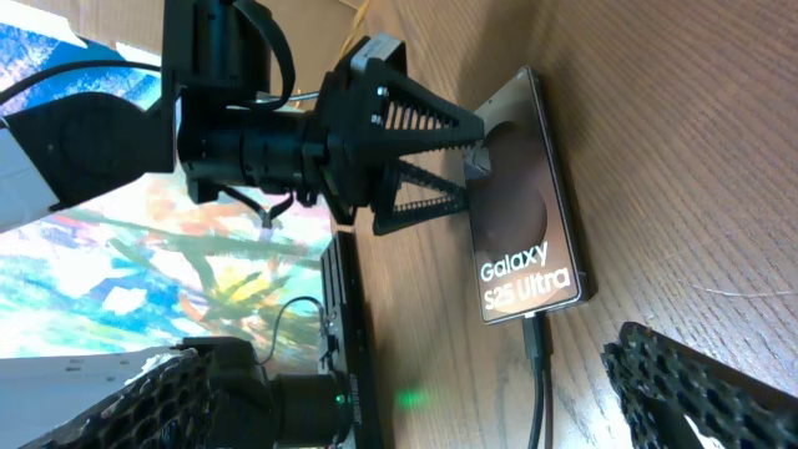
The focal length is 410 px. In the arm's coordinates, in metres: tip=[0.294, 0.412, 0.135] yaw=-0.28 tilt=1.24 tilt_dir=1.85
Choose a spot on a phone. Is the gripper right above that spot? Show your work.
Phone: at (530, 272)
Where the gripper would land: (693, 402)
Offset right in the picture ≈ -0.058 m
Offset up in the picture ≈ 0.073 m
Picture right, in the arm's axes = (cos(yaw), sin(yaw)) = (cos(-0.28), sin(-0.28)) = (0.961, -0.276)
Picture up, in the arm's axes = (-sin(yaw), cos(yaw)) = (0.276, 0.961)
Move = offset right * picture right + offset up * picture up = -0.058 * (0.961, -0.276) + 0.073 * (0.276, 0.961) = (-0.036, 0.086) m
Goal = tip + move = (0.294, 0.412) + (-0.036, 0.086) = (0.258, 0.498) m
Length of the move = sqrt((-0.036)^2 + 0.086^2) = 0.093 m
Lined up (within 0.02 m)? 0.093 >= 0.02, so no
